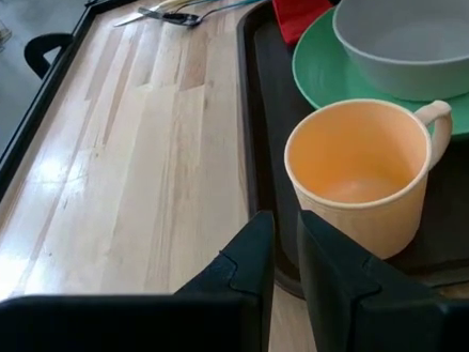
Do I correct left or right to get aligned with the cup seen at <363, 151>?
right

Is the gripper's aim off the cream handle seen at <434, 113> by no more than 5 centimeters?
No.

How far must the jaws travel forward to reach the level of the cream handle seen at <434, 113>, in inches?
5.3

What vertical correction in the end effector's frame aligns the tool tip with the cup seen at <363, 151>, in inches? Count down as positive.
0.9

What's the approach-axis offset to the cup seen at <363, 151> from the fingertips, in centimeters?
15.4

